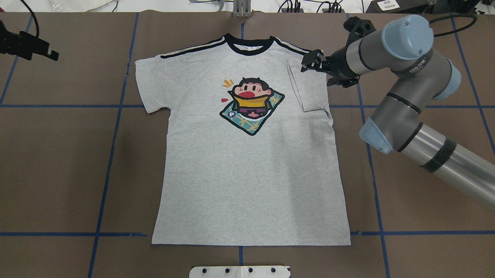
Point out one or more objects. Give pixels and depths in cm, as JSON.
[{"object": "grey cartoon print t-shirt", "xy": [248, 155], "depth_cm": 83.3}, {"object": "white mounting plate", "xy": [264, 271], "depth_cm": 71.1}]
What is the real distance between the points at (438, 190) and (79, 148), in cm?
110.0
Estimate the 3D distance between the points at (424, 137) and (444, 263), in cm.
44.7
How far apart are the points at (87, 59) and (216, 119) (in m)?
0.525
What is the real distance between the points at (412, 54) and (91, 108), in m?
0.908
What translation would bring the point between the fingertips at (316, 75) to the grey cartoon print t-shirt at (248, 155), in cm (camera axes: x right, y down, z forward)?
-19.4, 23.2, 5.8
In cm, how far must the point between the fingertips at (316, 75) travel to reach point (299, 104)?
14.4
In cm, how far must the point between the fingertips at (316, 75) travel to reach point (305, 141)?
20.7
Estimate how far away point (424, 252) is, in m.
0.747
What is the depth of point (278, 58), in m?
0.970
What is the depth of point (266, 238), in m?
0.747
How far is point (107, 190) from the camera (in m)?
0.795
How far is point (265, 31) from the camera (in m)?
1.017
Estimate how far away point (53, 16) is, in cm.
102.7
